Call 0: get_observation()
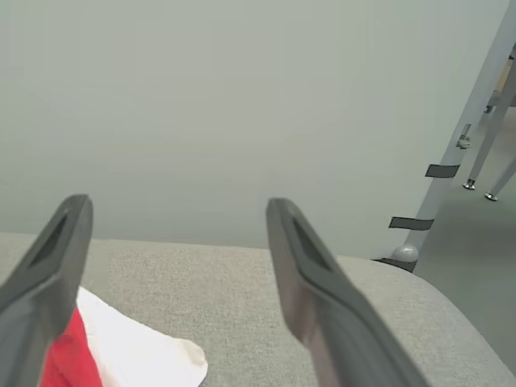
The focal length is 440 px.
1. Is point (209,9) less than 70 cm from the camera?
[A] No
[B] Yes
B
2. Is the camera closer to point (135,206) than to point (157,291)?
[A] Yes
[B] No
B
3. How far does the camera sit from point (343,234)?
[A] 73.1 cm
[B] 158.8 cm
A
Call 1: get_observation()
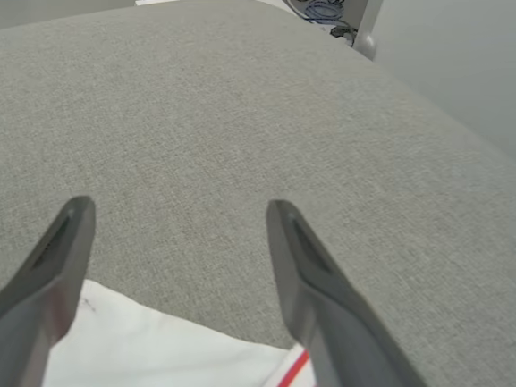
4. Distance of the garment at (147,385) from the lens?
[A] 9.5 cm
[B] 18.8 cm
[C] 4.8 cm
B
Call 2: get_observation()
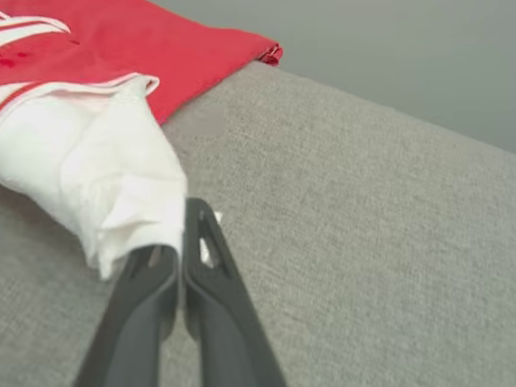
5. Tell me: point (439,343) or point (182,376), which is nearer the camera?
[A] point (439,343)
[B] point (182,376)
B
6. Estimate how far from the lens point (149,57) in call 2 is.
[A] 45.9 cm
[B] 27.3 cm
B
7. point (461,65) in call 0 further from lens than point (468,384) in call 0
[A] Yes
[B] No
A
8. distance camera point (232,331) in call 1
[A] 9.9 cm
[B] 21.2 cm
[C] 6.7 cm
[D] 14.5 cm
B
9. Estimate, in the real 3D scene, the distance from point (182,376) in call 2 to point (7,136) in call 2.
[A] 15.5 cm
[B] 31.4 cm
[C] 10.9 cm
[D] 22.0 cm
C
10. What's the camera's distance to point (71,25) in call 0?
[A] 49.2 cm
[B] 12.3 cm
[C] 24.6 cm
A
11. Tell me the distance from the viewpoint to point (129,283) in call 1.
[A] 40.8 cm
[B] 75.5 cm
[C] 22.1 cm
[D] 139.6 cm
C
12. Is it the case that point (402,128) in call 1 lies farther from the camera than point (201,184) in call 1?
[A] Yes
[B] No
A
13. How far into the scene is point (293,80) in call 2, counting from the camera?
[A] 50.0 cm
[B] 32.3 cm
B
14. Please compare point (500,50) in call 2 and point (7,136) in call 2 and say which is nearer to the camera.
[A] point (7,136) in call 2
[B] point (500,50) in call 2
A
